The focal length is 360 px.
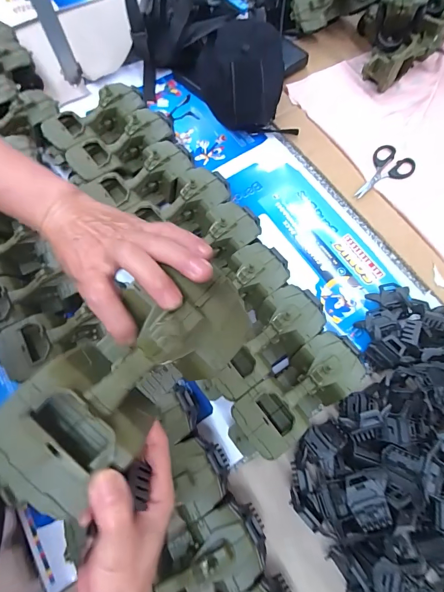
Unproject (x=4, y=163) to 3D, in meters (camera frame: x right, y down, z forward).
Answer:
(-0.170, -0.104, 0.278)

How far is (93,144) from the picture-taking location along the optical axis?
578 mm

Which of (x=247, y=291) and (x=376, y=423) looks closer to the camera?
(x=376, y=423)

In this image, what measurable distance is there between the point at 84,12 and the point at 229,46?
499 millimetres

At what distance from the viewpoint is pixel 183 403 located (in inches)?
17.12

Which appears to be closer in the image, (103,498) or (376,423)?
(103,498)

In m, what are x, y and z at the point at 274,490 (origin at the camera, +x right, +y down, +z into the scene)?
(0.067, 0.247, 0.454)

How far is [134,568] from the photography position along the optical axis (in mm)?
217

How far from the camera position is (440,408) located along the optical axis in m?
0.47

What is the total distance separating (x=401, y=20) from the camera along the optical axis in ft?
2.03

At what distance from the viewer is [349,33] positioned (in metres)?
0.76

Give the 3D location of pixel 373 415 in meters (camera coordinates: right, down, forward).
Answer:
(0.185, 0.145, 0.435)

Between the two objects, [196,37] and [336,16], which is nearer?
[196,37]

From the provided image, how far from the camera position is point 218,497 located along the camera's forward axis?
0.40 meters

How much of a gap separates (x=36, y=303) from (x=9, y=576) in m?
0.32

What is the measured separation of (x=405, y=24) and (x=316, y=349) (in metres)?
0.60

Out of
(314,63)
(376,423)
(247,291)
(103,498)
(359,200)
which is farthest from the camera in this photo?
(314,63)

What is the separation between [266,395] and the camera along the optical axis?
0.45m

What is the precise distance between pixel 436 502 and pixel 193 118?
698mm

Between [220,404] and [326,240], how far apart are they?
311mm

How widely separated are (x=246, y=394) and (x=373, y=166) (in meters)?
0.46

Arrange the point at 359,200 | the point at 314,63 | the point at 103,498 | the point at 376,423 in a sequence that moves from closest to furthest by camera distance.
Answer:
the point at 103,498
the point at 376,423
the point at 359,200
the point at 314,63

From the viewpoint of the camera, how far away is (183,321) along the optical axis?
21.4 cm
